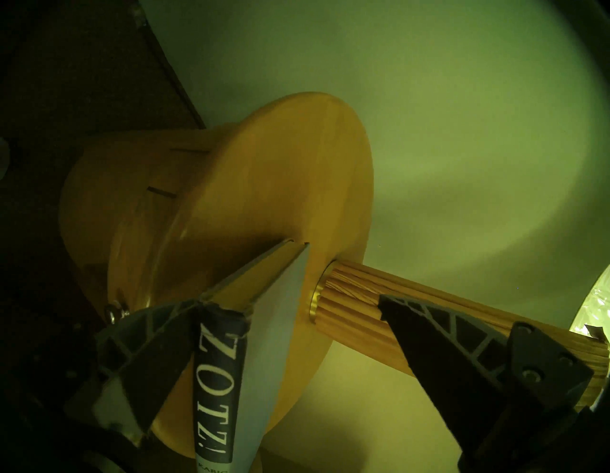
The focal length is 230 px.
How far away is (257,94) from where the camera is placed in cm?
54.7

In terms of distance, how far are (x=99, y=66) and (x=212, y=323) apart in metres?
0.744

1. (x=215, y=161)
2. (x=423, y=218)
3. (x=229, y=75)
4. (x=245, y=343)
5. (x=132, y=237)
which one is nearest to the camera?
(x=245, y=343)

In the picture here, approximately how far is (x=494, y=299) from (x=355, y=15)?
932 mm

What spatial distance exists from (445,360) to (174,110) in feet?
2.782

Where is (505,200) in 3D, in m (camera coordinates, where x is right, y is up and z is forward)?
(0.433, 0.075, 0.437)

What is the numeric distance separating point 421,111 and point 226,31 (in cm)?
44.2

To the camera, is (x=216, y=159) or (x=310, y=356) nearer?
(x=216, y=159)

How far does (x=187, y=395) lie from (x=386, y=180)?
56.9 centimetres

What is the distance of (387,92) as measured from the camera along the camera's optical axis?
39.9 centimetres

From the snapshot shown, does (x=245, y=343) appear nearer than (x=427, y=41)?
Yes

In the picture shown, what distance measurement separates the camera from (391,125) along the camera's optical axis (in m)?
0.449

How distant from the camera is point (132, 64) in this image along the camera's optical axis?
0.501 metres

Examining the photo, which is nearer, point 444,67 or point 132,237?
point 132,237

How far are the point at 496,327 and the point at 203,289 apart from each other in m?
0.304

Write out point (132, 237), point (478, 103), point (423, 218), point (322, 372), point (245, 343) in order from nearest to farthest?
point (245, 343) < point (132, 237) < point (478, 103) < point (423, 218) < point (322, 372)

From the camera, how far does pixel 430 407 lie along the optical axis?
32.17 inches

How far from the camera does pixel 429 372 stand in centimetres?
6.8

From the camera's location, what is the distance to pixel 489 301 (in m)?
0.758

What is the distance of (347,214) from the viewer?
355mm

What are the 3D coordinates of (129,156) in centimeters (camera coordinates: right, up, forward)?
(-23.3, 10.6, 27.9)

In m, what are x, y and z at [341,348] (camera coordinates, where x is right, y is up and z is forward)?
(0.181, -0.526, 1.047)

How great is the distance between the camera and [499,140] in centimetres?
35.4
